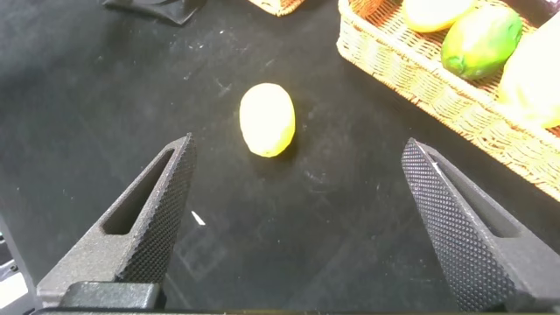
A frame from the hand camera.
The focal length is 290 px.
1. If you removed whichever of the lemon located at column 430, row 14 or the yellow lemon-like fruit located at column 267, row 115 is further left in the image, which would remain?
The lemon
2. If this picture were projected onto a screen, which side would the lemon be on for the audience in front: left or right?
Right
